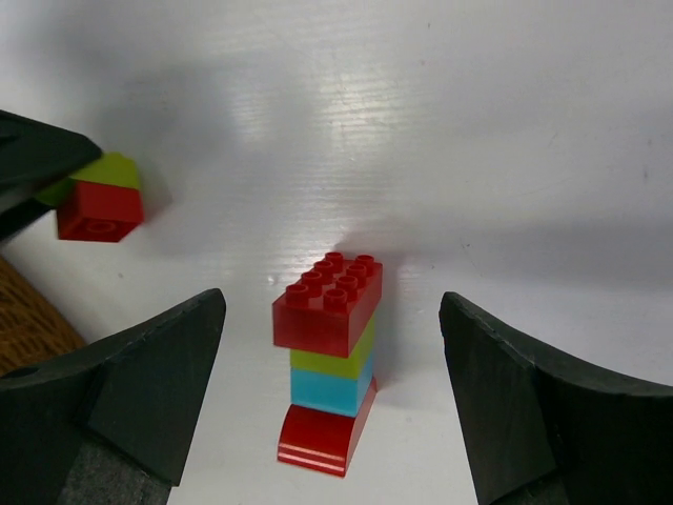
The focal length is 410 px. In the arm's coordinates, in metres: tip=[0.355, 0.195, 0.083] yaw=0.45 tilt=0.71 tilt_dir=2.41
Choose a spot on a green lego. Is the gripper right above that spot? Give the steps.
Green lego: pixel (342, 367)
Going straight down, the gripper lands at: (349, 283)
Gap right in the picture ≈ -0.002 m
Gap up in the picture ≈ -0.037 m
Picture right, in the arm's axes = (cos(yaw), sin(yaw)) = (cos(0.45), sin(0.45)) = (0.900, 0.435)
Picture up, in the arm's axes = (-sin(yaw), cos(yaw)) = (-0.435, 0.900)
Move = gap right * picture right + gap up * picture up = -0.002 * (0.900, 0.435) + (-0.037) * (-0.435, 0.900) = (0.014, -0.034) m
Goal = tip + move = (0.355, 0.195) + (0.014, -0.034) = (0.369, 0.161) m
Length of the move = sqrt(0.014^2 + (-0.034)^2) = 0.037 m
Lined up (within 0.02 m)? 0.037 >= 0.02, so no
